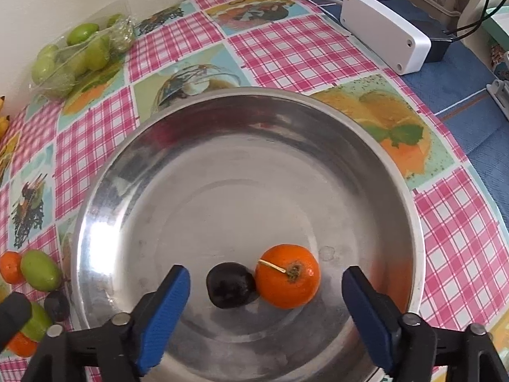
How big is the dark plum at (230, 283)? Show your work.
Actual size ≈ 2.8 cm
Edges: (225, 262), (236, 308)
Size in the image = √((236 - 225)² + (308 - 262)²) = 47 px
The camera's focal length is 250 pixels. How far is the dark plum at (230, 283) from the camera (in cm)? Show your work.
Depth = focal length × actual size / size in the image = 250 × 2.8 / 47 = 14.9 cm
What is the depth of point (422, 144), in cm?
17.6
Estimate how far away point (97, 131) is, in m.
0.22
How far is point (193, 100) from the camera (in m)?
0.17
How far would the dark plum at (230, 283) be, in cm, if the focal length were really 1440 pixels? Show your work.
Depth = focal length × actual size / size in the image = 1440 × 2.8 / 47 = 85.8 cm
